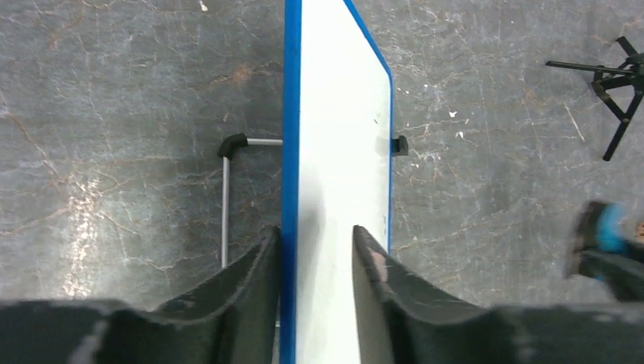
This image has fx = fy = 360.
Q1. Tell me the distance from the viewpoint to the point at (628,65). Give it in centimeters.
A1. approximately 48 centimeters

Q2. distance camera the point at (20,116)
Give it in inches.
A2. approximately 9 inches

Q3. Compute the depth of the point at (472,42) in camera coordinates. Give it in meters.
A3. approximately 0.41 meters

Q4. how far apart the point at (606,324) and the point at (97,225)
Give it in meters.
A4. approximately 0.28 meters

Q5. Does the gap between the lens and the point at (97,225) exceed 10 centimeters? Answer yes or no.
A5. yes

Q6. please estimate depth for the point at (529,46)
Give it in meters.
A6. approximately 0.45 meters

